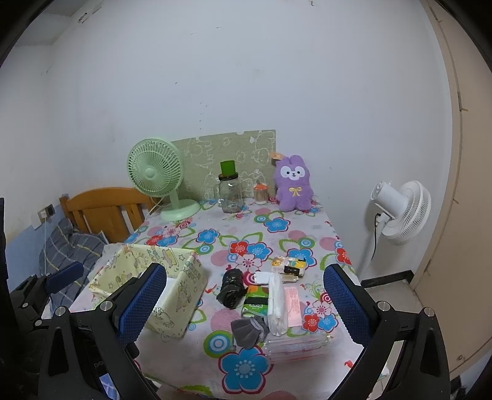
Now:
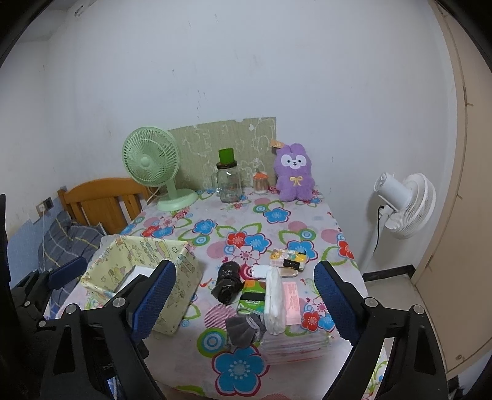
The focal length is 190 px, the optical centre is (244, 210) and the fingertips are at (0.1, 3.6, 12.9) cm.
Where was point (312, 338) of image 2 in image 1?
[312, 338]
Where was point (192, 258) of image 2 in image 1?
[198, 266]
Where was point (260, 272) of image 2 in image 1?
[262, 278]
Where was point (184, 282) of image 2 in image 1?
[191, 288]
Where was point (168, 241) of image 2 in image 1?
[175, 249]
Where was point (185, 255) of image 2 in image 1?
[192, 263]
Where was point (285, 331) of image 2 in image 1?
[287, 332]
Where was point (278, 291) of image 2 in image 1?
[280, 294]
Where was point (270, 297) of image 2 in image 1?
[273, 300]
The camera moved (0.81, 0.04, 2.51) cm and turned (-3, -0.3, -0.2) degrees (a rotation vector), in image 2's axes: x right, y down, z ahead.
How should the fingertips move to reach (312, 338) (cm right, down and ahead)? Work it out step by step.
Match in image 1: (312, 338)
Lens distortion: too large to triangulate
Depth by eye ≈ 22.4 cm
Right of the camera ≈ 10.2 cm
Down from the camera ≈ 19.2 cm
Offset = (right, down, depth) - fingertips = (10.2, 19.2, 22.4) - (0.1, 3.6, 12.9) = (10.1, 15.6, 9.5) cm
Between the fingers? no
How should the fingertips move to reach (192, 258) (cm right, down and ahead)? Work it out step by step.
Match in image 1: (198, 266)
Lens distortion: small
Without the rotation = (198, 266) rotated by (3, 0.3, 0.2) degrees = (200, 255)
Disparity in x = 200 - 192 = 8 px, too small to triangulate
Depth by eye ≈ 34.5 cm
Right of the camera ≈ -10.0 cm
Down from the camera ≈ 9.2 cm
Offset = (right, down, depth) - fingertips = (-10.0, 9.2, 34.5) - (0.1, 3.6, 12.9) = (-10.1, 5.6, 21.6) cm
Between the fingers? no
